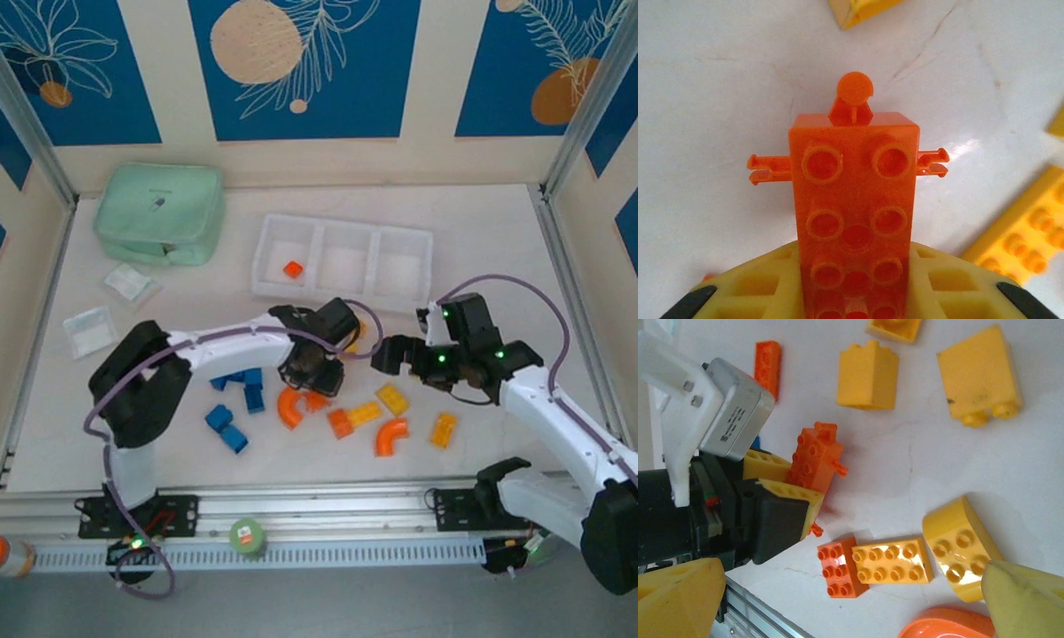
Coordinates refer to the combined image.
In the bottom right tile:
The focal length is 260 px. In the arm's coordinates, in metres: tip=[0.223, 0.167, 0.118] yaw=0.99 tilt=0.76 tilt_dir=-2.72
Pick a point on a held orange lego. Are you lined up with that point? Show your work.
Held orange lego: pixel (812, 455)
Going straight down, the gripper lands at: (943, 522)
Offset right in the image ~ -0.094 m
Offset up in the image ~ 0.043 m
Image right, in the arm's axes = (cos(yaw), sin(yaw)) = (cos(0.99), sin(0.99)) = (0.549, 0.836)
Image up, in the arm's axes = (-sin(yaw), cos(yaw)) = (-0.836, 0.549)
Move = offset right * image right + offset up * image up = -0.094 * (0.549, 0.836) + 0.043 * (-0.836, 0.549) = (-0.088, -0.055) m
Target = tip + move = (0.223, 0.167) + (-0.088, -0.055) = (0.135, 0.112) m
Length of the move = sqrt((-0.088)**2 + (-0.055)**2) = 0.104 m
Lined up (within 0.02 m)? 0.104 >= 0.02, so no
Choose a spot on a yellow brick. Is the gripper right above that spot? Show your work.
Yellow brick: pixel (894, 561)
Going straight down, the gripper lands at: (943, 522)
Offset right in the image ~ -0.040 m
Offset up in the image ~ -0.038 m
Image right, in the arm's axes = (cos(yaw), sin(yaw)) = (cos(0.99), sin(0.99)) = (0.549, 0.836)
Image up, in the arm's axes = (-sin(yaw), cos(yaw)) = (-0.836, 0.549)
Move = offset right * image right + offset up * image up = -0.040 * (0.549, 0.836) + (-0.038) * (-0.836, 0.549) = (0.010, -0.054) m
Target = tip + move = (0.223, 0.167) + (0.010, -0.054) = (0.233, 0.113) m
Length of the move = sqrt(0.010**2 + (-0.054)**2) = 0.055 m
Lined up (within 0.02 m)? 0.055 >= 0.02, so no
